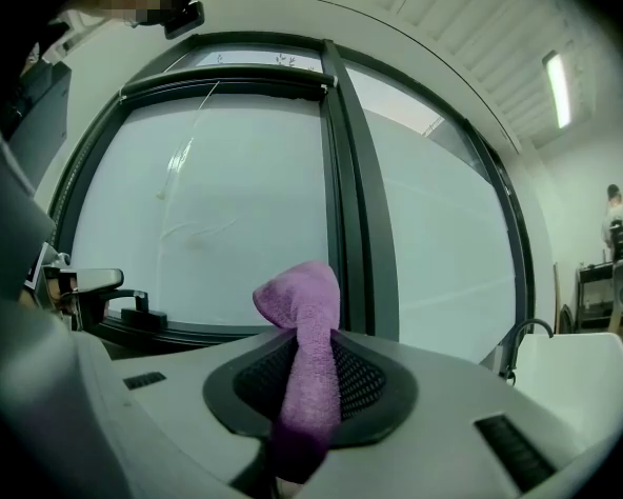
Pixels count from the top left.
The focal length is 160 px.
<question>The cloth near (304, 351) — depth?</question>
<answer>I'd say 3.6 inches.</answer>
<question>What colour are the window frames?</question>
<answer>The window frames are dark grey, close to black.</answer>
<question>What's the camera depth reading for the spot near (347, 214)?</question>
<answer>Approximately 11.8 inches.</answer>
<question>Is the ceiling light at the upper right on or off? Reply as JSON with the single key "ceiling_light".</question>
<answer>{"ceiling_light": "on"}</answer>
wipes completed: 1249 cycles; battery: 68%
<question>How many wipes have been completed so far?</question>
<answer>1249 cycles</answer>
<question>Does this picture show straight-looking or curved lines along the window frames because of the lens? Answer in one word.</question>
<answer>Curved</answer>
